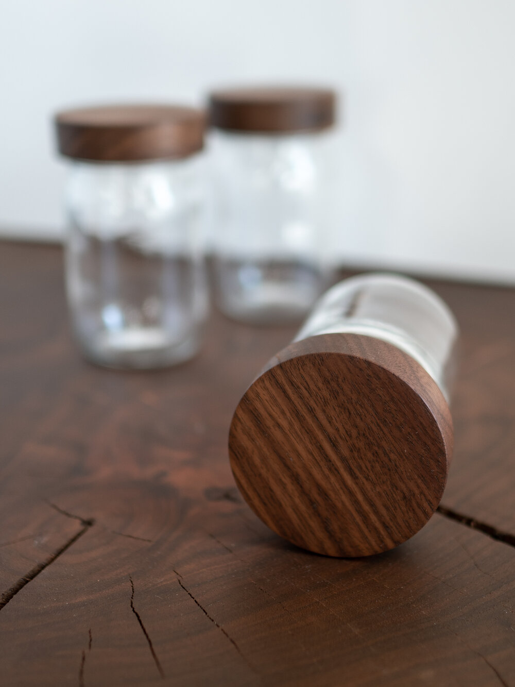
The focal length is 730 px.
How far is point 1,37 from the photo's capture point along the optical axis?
962 mm

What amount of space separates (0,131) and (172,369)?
1.78 feet

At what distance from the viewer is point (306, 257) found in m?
0.84

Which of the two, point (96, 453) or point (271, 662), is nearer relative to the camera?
point (271, 662)

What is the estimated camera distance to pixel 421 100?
0.82 m

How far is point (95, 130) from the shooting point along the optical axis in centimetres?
57

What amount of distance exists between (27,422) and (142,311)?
19 centimetres

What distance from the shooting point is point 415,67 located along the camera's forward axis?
2.64ft

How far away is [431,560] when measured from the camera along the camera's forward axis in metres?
0.42

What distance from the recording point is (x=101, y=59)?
0.93 meters

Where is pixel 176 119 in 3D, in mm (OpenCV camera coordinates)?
(-65, -180, 585)

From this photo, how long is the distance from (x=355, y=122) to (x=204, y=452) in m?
0.49

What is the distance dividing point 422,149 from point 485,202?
3.7 inches

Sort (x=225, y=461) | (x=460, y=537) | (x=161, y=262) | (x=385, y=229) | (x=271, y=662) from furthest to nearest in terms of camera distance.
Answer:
(x=385, y=229), (x=161, y=262), (x=225, y=461), (x=460, y=537), (x=271, y=662)

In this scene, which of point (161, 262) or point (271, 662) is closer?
point (271, 662)

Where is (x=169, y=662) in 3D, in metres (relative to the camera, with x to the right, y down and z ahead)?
(-0.04, 0.15, 0.35)

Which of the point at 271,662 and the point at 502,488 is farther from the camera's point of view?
the point at 502,488

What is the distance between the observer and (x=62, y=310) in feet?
2.60

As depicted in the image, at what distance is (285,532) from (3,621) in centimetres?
16

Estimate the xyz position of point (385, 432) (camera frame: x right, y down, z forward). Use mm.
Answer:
(67, 46, 378)

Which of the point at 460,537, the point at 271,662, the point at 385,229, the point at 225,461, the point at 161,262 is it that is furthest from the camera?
the point at 385,229

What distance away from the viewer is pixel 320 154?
0.79 metres

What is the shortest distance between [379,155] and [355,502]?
565 mm
